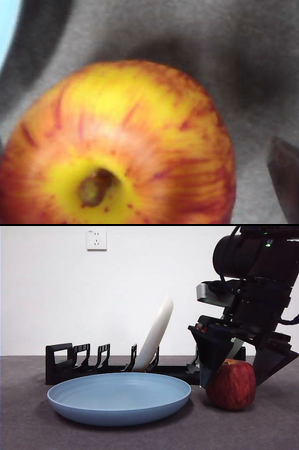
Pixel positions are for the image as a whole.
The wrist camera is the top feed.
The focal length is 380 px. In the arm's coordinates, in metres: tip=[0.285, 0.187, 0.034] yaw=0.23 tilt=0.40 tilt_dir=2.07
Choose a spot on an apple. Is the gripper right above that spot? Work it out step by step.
Apple: at (118, 168)
Spot straight below the gripper: (137, 147)
Error right in the image ≈ -0.001 m
Error up in the image ≈ 0.001 m
Image right, in the arm's axes = (cos(yaw), sin(yaw)) = (cos(0.23), sin(0.23)) = (0.974, 0.228)
Image up, in the arm's axes = (-sin(yaw), cos(yaw)) = (-0.228, 0.974)
Move = error right × image right + error up × image up = -0.001 × (0.974, 0.228) + 0.001 × (-0.228, 0.974) = (-0.001, 0.001) m
Target = tip + move = (0.285, 0.187) + (-0.001, 0.001) = (0.284, 0.188) m
Length of the move = √((-0.001)² + 0.001²) = 0.001 m
Lined up (within 0.02 m)? 0.001 < 0.02, so yes
